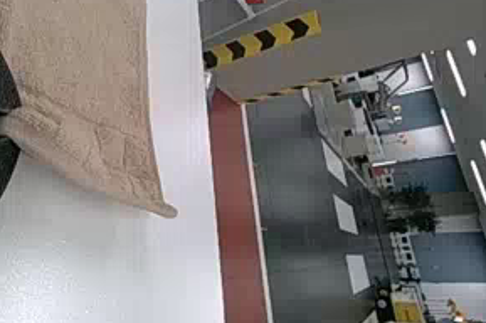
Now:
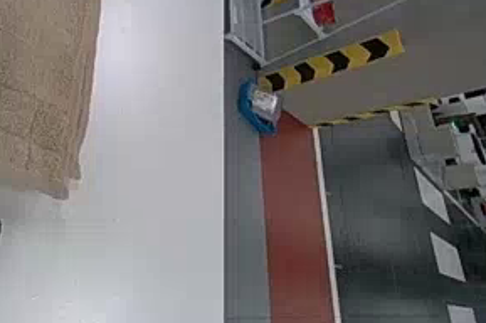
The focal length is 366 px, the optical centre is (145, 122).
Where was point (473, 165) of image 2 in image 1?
[364, 135]
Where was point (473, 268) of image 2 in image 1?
[363, 223]
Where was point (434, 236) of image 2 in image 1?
[336, 197]
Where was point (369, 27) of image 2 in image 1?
[292, 8]
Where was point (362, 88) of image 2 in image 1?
[285, 65]
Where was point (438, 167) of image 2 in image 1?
[338, 138]
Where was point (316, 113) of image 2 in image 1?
[245, 89]
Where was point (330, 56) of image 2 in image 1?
[258, 34]
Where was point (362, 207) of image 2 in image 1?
[282, 176]
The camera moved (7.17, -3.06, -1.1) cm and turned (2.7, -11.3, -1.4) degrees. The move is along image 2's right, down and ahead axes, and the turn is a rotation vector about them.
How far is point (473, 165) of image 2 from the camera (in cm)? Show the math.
In image 1: (364, 135)
Lens distortion: small
Without the rotation = (364, 135) rotated by (-2.7, 11.3, 1.4) degrees = (477, 163)
Shift in x = 477 - 473 = 4 px, too small to triangulate
Estimated depth ~ 634.9 cm
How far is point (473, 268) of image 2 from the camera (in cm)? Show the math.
In image 1: (363, 223)
Lens distortion: small
Without the rotation = (363, 223) rotated by (-2.7, 11.3, 1.4) degrees = (477, 267)
Shift in x = 477 - 473 = 4 px, too small to triangulate
Estimated depth ~ 674.4 cm
